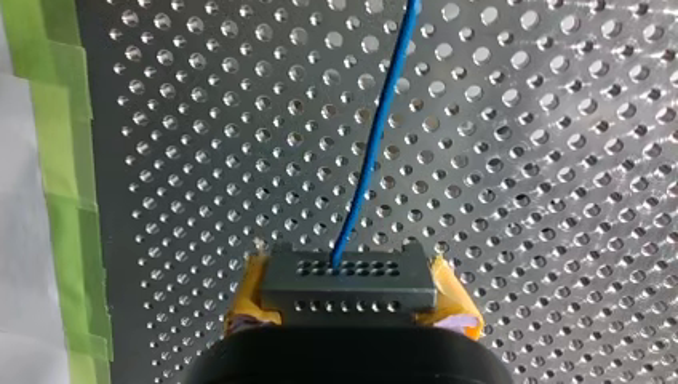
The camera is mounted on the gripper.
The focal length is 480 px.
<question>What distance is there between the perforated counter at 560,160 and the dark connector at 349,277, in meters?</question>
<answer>0.204 m</answer>
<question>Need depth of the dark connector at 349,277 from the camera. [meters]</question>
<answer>0.117 m</answer>
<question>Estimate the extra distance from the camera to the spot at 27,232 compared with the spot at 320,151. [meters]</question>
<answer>0.071 m</answer>
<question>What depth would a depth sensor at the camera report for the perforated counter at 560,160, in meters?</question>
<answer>0.275 m</answer>
